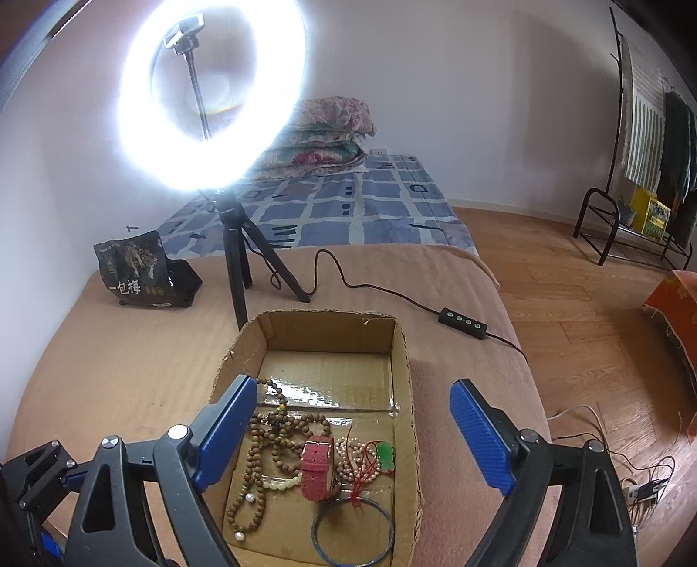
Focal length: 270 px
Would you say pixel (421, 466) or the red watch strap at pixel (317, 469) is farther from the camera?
Pixel (421, 466).
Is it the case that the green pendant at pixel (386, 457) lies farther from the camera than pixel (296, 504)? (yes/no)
Yes.
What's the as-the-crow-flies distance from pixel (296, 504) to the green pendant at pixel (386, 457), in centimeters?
9.5 centimeters.
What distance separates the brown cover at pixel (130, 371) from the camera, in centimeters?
29.9 centimeters.
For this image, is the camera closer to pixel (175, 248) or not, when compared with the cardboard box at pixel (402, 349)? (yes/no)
No.
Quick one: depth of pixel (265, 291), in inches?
16.8 inches.
